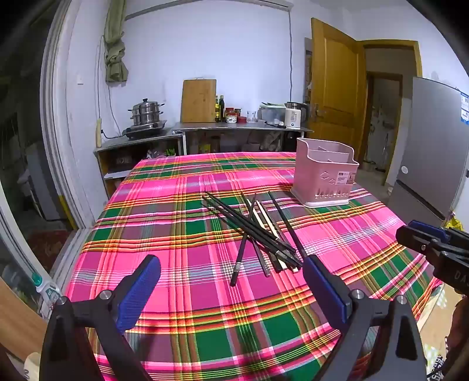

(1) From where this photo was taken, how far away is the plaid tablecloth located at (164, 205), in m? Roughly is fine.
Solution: 0.4
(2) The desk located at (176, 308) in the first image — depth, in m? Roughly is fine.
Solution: 0.2
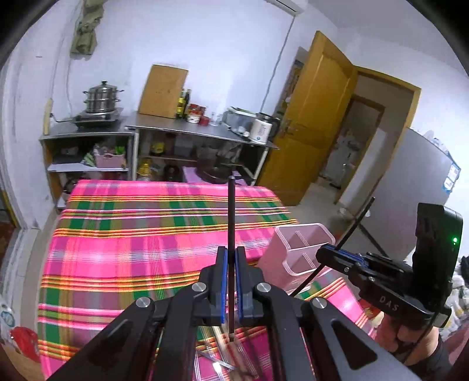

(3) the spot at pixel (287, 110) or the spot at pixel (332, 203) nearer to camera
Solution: spot at pixel (287, 110)
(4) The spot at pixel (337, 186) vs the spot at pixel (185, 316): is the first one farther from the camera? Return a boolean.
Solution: True
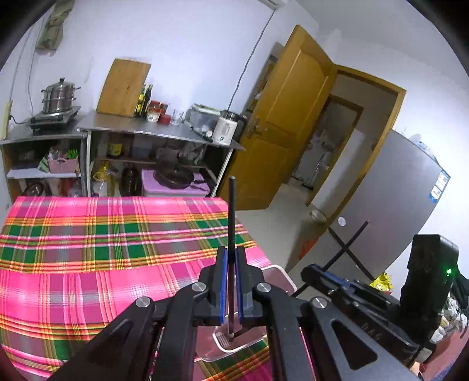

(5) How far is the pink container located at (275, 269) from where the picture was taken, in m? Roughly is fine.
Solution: 0.3
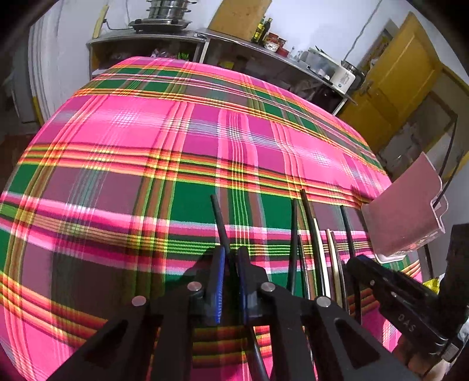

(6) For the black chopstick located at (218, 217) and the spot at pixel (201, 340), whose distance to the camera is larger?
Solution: black chopstick located at (218, 217)
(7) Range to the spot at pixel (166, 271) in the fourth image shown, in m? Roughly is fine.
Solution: 0.1
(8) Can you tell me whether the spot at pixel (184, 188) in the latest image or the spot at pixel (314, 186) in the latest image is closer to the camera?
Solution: spot at pixel (184, 188) in the latest image
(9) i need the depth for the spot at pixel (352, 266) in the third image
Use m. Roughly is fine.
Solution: 0.9
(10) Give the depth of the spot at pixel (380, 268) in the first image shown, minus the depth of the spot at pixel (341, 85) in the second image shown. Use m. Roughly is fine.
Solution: -1.1
